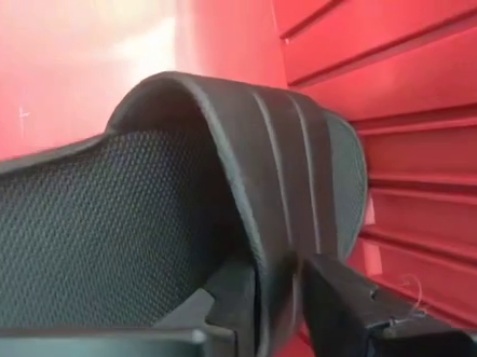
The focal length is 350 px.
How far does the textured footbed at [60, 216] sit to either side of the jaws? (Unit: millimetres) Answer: Approximately 55 mm left.
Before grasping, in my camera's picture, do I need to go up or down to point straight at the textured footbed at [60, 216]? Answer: That's a move up.
